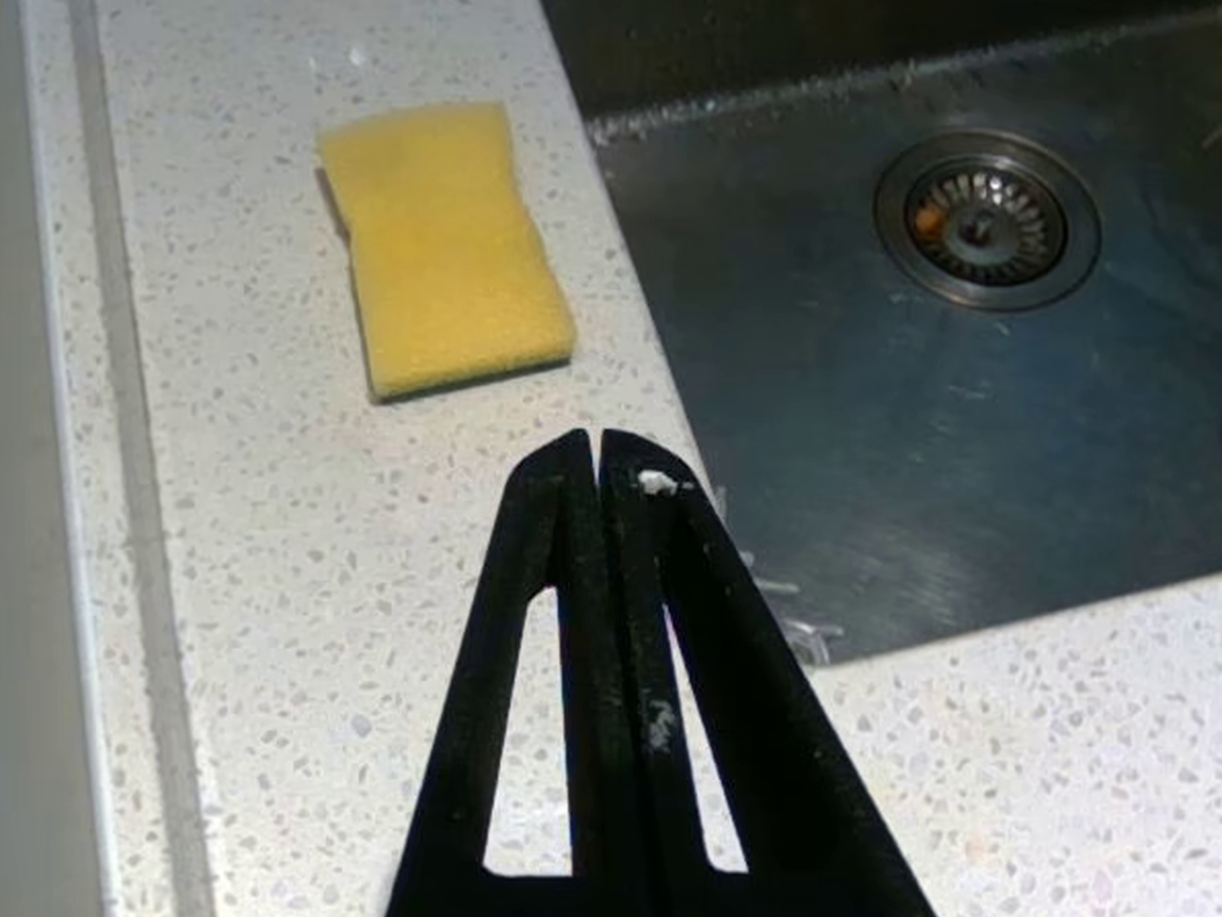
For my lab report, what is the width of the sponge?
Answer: 5.7 cm
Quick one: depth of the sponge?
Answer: 39.1 cm
